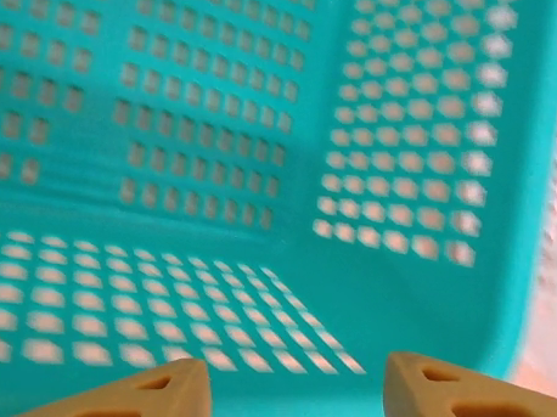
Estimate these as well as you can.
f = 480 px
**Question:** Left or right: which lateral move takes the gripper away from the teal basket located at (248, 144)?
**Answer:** right

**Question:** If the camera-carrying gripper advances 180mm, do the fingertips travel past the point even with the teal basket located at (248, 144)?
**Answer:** yes

